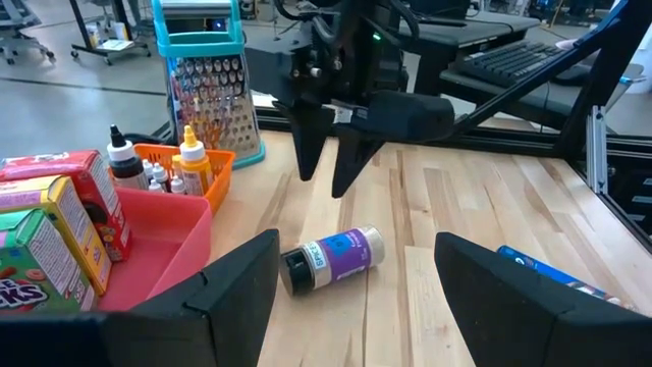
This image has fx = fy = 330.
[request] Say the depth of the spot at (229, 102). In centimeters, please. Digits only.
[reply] 50.0
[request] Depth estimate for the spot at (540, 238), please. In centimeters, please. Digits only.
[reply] 43.9
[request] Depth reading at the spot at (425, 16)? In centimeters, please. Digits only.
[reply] 102.2
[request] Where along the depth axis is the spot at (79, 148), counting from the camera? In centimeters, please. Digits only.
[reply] 230.0
